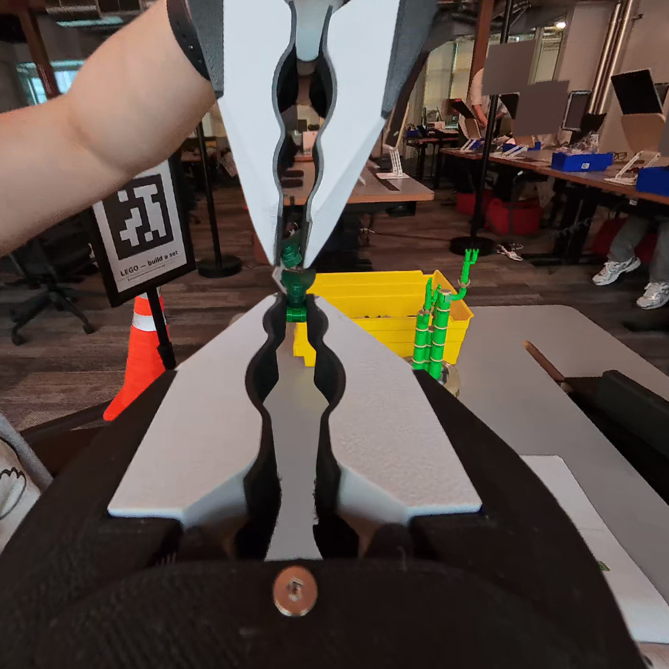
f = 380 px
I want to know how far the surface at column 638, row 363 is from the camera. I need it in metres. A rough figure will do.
0.69 metres
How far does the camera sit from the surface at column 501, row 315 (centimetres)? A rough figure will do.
85 centimetres
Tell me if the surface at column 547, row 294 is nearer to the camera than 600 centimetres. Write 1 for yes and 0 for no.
1
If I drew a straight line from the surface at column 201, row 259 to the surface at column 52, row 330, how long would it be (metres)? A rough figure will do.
1.31 metres
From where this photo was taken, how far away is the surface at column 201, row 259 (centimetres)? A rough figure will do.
321 centimetres
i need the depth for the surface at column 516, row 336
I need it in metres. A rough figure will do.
0.77 metres
